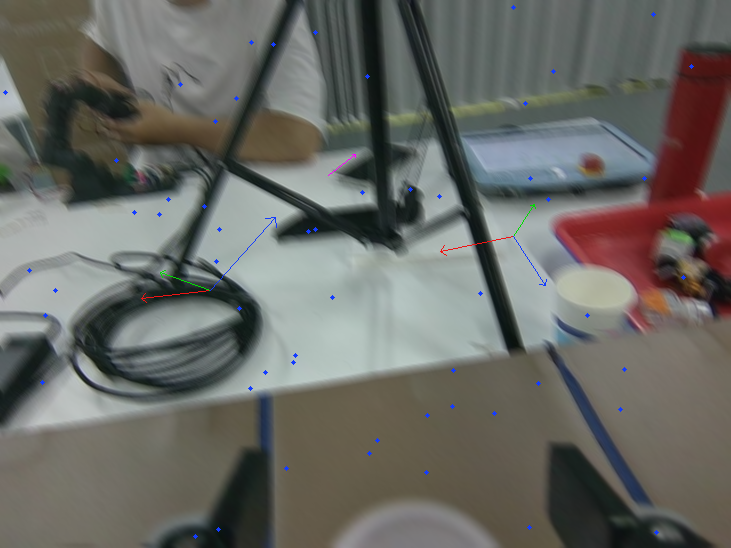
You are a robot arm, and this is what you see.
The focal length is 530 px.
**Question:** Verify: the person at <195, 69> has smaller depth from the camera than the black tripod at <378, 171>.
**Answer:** No.

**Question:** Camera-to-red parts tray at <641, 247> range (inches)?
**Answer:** About 27.0 in.

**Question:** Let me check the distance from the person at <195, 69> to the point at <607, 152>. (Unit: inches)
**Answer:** About 32.7 in.

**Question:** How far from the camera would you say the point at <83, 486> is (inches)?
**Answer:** About 14.9 in.

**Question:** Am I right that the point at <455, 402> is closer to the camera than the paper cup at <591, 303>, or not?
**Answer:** Yes.

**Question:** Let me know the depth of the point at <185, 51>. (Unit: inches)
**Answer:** About 43.7 in.

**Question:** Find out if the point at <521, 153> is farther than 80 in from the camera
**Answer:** No.

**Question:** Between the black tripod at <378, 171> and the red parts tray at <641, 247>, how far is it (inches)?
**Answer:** About 13.9 in.

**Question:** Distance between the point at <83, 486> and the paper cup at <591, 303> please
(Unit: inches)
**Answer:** About 17.5 in.

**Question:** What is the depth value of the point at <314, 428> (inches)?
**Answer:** About 15.9 in.

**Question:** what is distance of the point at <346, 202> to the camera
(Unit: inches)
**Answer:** About 34.6 in.

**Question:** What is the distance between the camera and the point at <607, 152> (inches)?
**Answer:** About 34.4 in.

